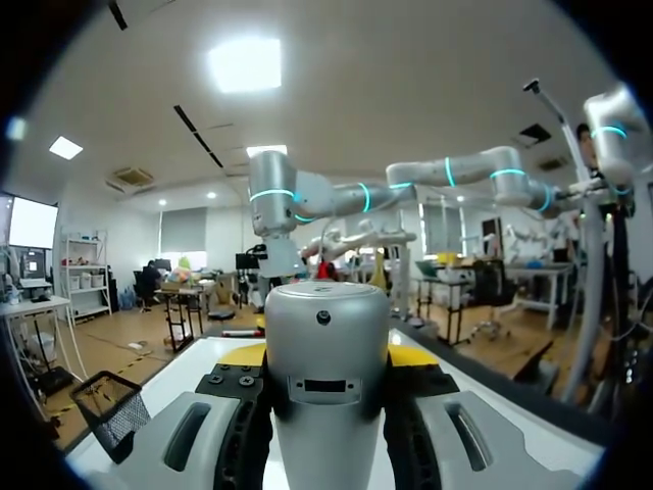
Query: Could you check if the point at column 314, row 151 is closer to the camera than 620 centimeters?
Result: yes
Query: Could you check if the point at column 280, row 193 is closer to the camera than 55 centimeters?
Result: yes
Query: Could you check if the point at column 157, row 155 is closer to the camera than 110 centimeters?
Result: no
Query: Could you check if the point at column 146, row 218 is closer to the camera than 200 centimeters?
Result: no
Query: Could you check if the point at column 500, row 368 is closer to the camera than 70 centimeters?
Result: no
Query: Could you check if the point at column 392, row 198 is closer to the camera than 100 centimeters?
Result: yes
